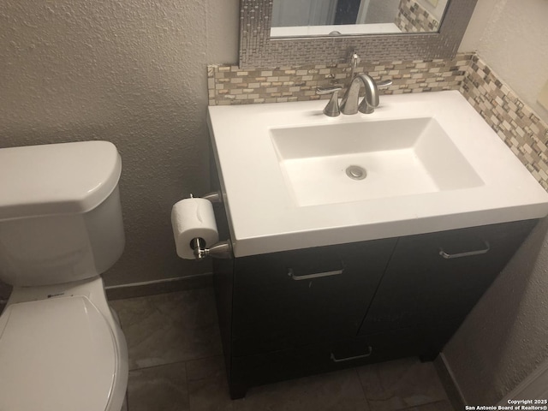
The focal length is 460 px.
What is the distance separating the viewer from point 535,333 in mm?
1208

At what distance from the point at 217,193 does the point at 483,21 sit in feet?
2.75

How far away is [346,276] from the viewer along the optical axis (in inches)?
42.8

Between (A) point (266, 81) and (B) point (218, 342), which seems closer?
(A) point (266, 81)

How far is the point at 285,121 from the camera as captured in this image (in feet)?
3.92

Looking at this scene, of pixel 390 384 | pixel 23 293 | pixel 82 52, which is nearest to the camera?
pixel 82 52

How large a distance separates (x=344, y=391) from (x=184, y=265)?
2.39 feet

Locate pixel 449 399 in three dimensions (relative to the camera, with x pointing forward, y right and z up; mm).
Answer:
(1603, 614, -681)

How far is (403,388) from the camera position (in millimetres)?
1617

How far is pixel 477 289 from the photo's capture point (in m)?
1.32

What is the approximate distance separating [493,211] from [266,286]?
537mm

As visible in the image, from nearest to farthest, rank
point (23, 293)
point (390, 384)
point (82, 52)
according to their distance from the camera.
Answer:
1. point (82, 52)
2. point (23, 293)
3. point (390, 384)

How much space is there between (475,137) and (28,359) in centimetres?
127

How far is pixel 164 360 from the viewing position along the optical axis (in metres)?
1.61

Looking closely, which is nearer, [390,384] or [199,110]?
[199,110]

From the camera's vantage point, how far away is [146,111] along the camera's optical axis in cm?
121

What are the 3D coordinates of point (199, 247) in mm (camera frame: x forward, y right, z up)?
(1080, -175, -98)

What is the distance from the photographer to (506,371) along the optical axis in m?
1.34

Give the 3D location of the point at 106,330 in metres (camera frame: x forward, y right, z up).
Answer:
(1.19, -0.44, -0.33)

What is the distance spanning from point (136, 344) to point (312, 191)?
0.93m

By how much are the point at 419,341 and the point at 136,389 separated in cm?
95

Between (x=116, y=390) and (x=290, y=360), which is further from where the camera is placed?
(x=290, y=360)

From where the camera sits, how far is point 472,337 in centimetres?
150
